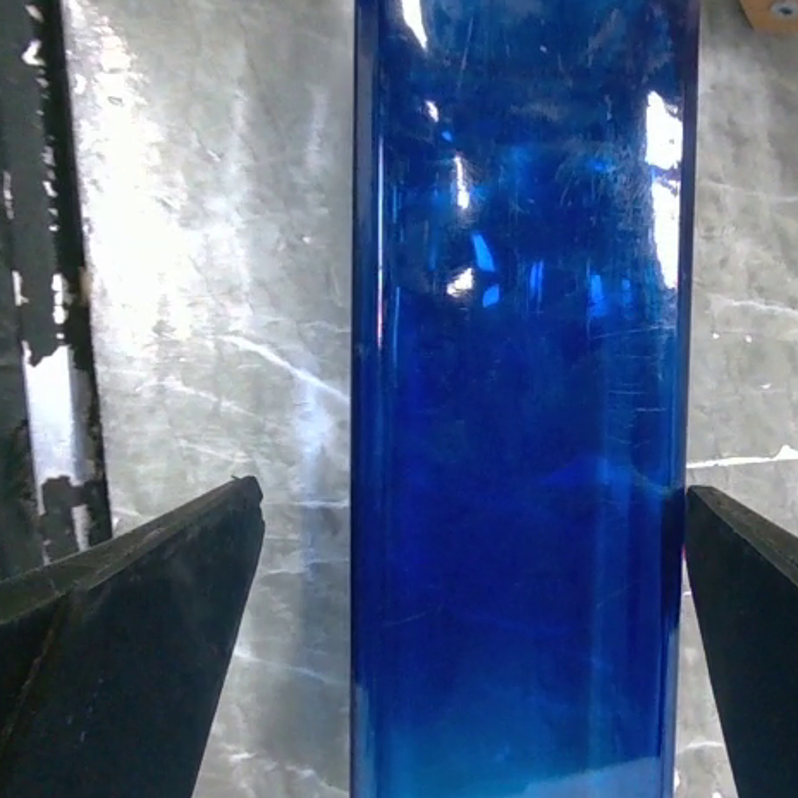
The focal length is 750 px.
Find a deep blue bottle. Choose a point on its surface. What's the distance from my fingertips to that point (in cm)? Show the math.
Where the fingertips would meet: pixel (467, 503), depth ≈ 14.9 cm
Deep blue bottle: pixel (527, 95), depth ≈ 13.6 cm
Ahead = object depth - fingertip depth = 13.6 - 14.9 = -1.3 cm
Right of the fingertips ≈ 1.1 cm
Down from the fingertips ≈ -7.6 cm
Total distance = sqrt(ahead^2 + right^2 + down^2) = sqrt((-1.3)^2 + 1.1^2 + (-7.6)^2) = 7.8 cm
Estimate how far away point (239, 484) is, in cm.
14.5
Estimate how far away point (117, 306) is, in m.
0.172
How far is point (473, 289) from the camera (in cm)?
13.7
